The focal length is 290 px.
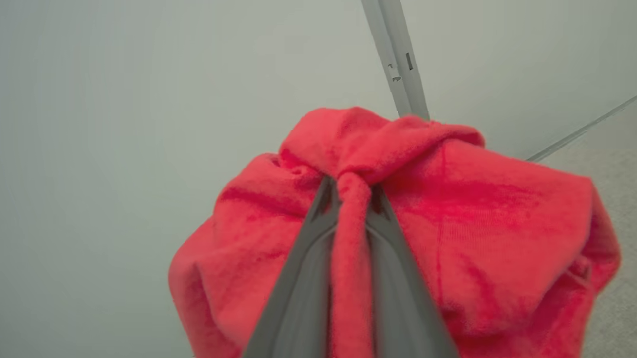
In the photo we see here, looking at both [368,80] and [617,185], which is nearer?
[617,185]

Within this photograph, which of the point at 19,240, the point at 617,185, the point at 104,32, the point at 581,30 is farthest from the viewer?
the point at 581,30

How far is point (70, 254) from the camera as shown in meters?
0.572

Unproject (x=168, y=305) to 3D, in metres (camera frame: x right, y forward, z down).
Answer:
(-0.335, 0.678, 0.282)

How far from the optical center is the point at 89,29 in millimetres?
421

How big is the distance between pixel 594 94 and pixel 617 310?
29.70 inches

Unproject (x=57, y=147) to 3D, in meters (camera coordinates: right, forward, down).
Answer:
(-0.424, 0.483, -0.052)

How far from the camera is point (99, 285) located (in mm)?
617

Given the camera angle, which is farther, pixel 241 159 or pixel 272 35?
pixel 241 159

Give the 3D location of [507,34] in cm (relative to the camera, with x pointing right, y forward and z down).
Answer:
(40.2, 56.1, -30.8)

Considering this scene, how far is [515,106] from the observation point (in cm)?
64.9

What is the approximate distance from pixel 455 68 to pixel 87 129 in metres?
0.685

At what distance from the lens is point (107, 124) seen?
484 millimetres

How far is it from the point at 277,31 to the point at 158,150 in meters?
0.291

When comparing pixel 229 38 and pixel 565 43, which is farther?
pixel 565 43

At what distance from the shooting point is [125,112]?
0.482 meters

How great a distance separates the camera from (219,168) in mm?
558

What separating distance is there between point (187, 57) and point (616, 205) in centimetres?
61.1

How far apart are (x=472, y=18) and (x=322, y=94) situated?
13.40 inches

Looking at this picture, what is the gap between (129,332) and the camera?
0.689m

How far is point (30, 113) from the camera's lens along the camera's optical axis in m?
0.452

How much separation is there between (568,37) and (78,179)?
1.043 m

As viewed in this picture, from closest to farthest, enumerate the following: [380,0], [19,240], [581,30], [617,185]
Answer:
[617,185] < [380,0] < [19,240] < [581,30]
